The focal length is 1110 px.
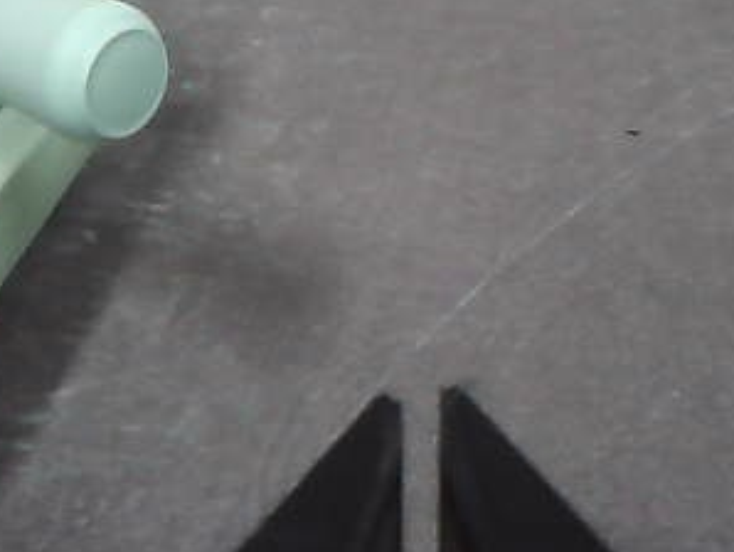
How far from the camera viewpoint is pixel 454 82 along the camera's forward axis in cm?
48.7

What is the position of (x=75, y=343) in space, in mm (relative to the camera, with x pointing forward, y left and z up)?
(338, 86, -20)

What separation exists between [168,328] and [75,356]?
28mm

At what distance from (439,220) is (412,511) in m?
0.14

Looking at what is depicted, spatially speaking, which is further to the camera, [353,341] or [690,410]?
[353,341]

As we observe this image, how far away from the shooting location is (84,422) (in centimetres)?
31.2

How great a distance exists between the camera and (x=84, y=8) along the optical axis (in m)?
0.23

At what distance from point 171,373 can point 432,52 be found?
241mm

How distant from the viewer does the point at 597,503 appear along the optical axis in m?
0.29

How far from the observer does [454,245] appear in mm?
385

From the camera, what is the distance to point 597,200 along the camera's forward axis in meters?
0.41

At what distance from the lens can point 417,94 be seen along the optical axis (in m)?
0.48

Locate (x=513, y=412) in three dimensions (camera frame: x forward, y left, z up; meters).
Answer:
(0.319, -0.042, -0.039)

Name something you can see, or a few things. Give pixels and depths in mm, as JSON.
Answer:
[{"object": "pot handle", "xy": [6, 30], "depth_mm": 239}]

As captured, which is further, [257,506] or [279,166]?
[279,166]

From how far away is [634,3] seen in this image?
56.8 cm

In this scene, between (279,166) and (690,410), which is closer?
(690,410)

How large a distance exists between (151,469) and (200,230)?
110 mm
